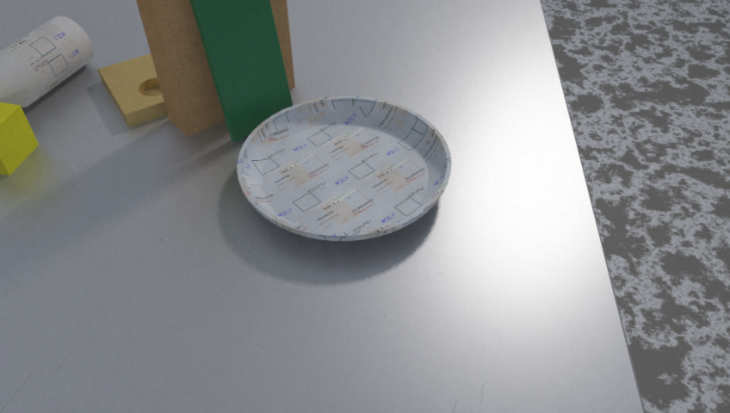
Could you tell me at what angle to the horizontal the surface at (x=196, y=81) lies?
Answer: 90 degrees
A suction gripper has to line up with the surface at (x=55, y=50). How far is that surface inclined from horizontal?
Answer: 56 degrees
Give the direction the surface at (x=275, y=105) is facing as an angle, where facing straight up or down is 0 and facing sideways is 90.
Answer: 79 degrees
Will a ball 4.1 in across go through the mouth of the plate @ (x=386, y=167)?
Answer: yes
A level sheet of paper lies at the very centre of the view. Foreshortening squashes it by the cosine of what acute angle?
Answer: 45 degrees
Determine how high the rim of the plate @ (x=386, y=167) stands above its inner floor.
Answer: 0.6 in
